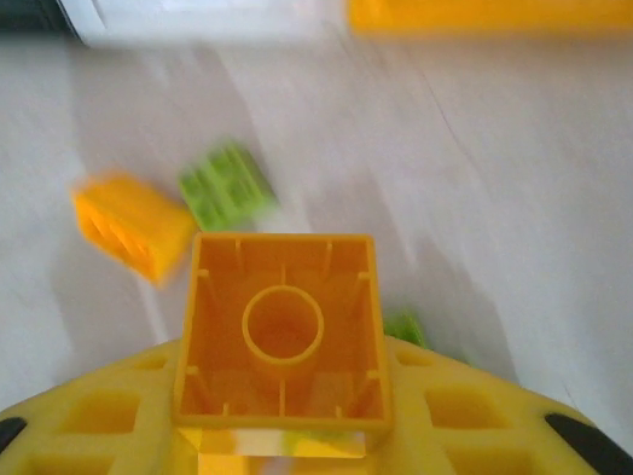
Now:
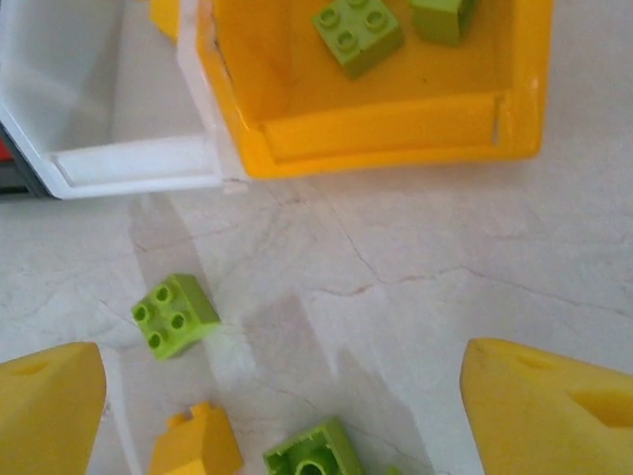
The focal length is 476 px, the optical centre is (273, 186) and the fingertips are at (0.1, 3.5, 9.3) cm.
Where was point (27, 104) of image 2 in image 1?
out of view
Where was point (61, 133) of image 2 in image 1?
out of view
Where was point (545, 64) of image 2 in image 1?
out of view
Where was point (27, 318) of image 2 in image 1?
[30, 184]
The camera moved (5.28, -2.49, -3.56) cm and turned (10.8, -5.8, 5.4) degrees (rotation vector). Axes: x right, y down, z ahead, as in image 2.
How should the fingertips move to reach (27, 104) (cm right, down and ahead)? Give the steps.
Same point in image 1: out of view, so can't triangulate
Depth by eye ≈ 24.0 cm
Right of the camera = (x − centre x) × depth ÷ focal length = (27 − 273) × 24.0 ÷ 476 = -12.4 cm
Down from the camera = (y − centre y) × depth ÷ focal length = (104 − 186) × 24.0 ÷ 476 = -4.1 cm
From the fingertips = (right, down, depth) − fingertips = (-12.4, -4.1, 24.0) − (0.1, 3.5, 9.3) = (-12.5, -7.6, 14.7) cm
Between the fingers? no
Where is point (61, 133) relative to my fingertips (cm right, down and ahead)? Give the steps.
Same point in image 1: out of view, so can't triangulate
Depth by eye ≈ 26.0 cm
Right of the camera = (x − centre x) × depth ÷ focal length = (61 − 273) × 26.0 ÷ 476 = -11.6 cm
Down from the camera = (y − centre y) × depth ÷ focal length = (133 − 186) × 26.0 ÷ 476 = -2.9 cm
From the fingertips = (right, down, depth) − fingertips = (-11.6, -2.9, 26.0) − (0.1, 3.5, 9.3) = (-11.7, -6.4, 16.7) cm
Between the fingers? no
